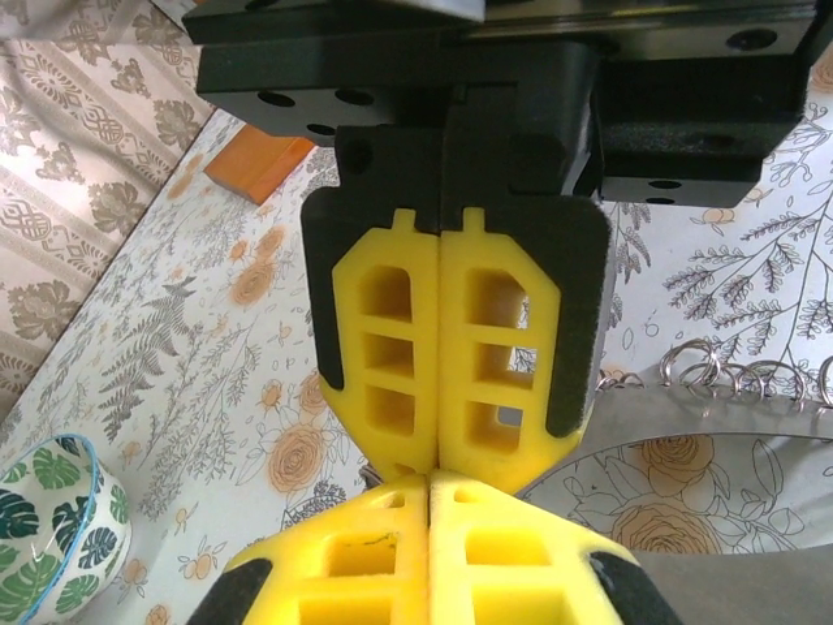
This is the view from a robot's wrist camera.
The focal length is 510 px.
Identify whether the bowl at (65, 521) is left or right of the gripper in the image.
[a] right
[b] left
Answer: b
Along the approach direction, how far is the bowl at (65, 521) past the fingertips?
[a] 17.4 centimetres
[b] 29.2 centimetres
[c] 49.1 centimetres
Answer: a
